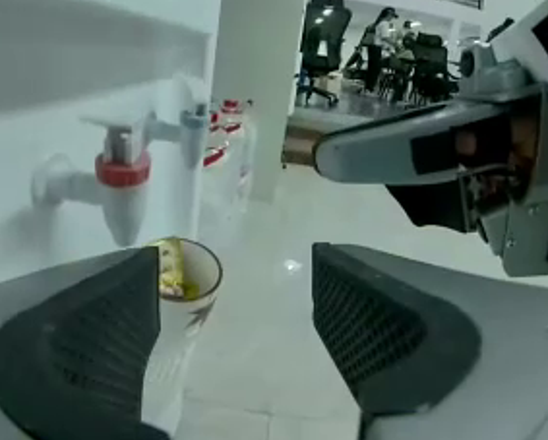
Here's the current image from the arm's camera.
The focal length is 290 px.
depth order point (84,146) vs point (41,119) - farther - Point (84,146)
red tap (x, y) - (122,177)
point (221,345) depth from viewpoint - 895 millimetres
